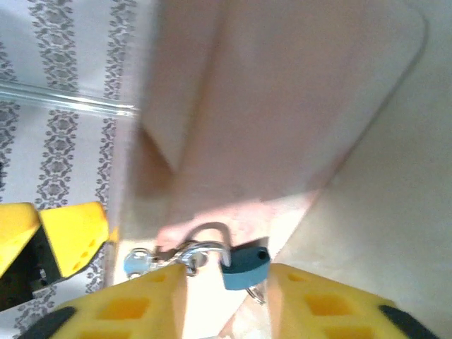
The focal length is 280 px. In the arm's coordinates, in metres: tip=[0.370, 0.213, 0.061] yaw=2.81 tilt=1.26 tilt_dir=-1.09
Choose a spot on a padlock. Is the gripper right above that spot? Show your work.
Padlock: at (247, 271)
Going straight down, the gripper lands at: (343, 271)
Gap right in the image ≈ -0.023 m
Gap up in the image ≈ -0.001 m
Image right, in the arm's axes = (cos(yaw), sin(yaw)) = (cos(2.81), sin(2.81)) = (-0.946, 0.326)
Image up, in the arm's axes = (-sin(yaw), cos(yaw)) = (-0.326, -0.946)
Move = gap right * image right + gap up * image up = -0.023 * (-0.946, 0.326) + (-0.001) * (-0.326, -0.946) = (0.022, -0.007) m
New position = tip + move = (0.370, 0.213) + (0.022, -0.007) = (0.392, 0.206) m
Length of the move = sqrt(0.022^2 + (-0.007)^2) = 0.023 m
Lined up (within 0.02 m)? 0.023 >= 0.02, so no
